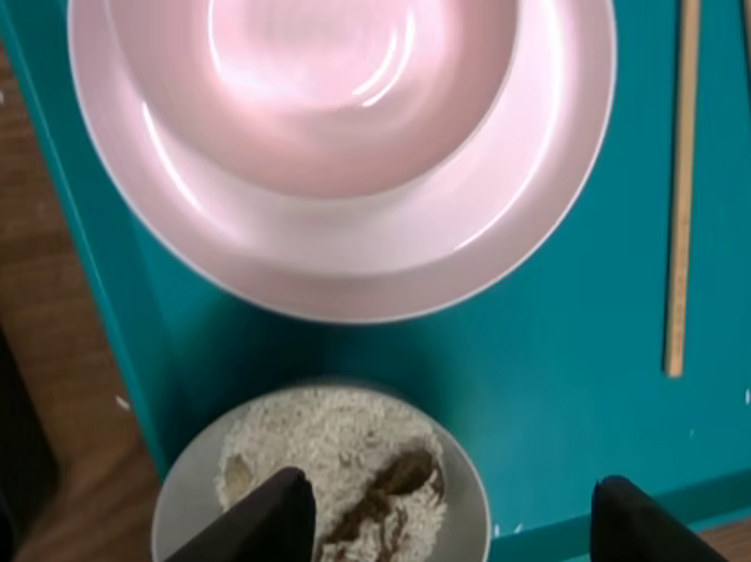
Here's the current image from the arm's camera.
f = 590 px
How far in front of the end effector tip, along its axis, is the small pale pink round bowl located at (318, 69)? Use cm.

The approach-axis offset between the TCP and the small pale pink round bowl located at (318, 69) is 15.8 cm.

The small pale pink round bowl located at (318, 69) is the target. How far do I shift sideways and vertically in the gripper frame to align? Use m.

In the gripper frame, pointing the fingers straight at the small pale pink round bowl located at (318, 69) calls for a shift of 0.050 m left and 0.051 m up.

